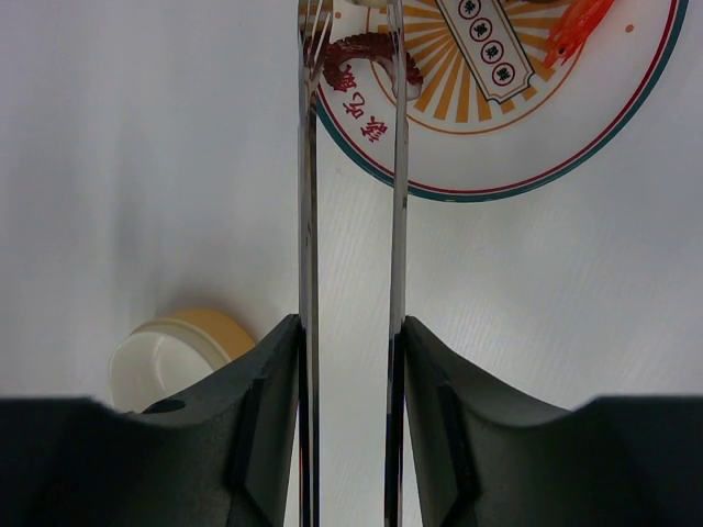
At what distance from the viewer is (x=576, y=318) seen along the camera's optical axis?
265 millimetres

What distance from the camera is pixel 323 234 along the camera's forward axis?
0.996ft

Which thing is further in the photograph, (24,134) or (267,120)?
(24,134)

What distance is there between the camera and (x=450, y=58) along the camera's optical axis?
25.0 centimetres

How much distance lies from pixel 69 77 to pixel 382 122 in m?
0.264

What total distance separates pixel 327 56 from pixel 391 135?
61 mm

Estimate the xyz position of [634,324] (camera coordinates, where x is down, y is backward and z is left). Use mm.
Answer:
(34, -256, -167)

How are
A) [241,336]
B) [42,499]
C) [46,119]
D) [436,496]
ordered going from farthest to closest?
[46,119] → [241,336] → [436,496] → [42,499]

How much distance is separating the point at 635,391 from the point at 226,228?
29.8cm

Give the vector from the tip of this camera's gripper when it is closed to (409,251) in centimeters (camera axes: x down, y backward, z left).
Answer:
(-3.0, -13.8, -3.7)

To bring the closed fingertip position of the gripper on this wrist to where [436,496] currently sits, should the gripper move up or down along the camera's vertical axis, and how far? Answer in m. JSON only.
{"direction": "down", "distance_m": 0.027}

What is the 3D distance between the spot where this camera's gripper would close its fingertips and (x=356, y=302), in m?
0.158

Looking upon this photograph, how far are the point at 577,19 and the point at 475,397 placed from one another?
0.738 ft

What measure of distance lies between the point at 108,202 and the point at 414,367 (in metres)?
0.337

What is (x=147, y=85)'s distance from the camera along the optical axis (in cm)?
32.0

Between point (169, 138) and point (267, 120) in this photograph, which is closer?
point (267, 120)

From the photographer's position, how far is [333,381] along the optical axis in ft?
1.077

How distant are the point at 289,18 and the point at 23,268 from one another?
1.126ft

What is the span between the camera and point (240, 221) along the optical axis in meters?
0.322

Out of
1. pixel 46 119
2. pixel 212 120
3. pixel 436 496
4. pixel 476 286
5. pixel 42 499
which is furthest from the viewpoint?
pixel 46 119

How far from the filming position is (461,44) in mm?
246

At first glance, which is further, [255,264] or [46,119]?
[46,119]

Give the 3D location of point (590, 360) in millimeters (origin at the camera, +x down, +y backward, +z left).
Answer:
(58, -268, -147)

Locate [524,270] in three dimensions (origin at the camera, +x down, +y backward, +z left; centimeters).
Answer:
(0.1, -26.8, -10.5)

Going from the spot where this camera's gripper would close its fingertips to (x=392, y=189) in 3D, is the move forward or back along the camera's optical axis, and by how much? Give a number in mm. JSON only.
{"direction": "forward", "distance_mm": 131}

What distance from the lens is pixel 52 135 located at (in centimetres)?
35.9

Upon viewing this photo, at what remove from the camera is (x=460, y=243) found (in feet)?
0.906
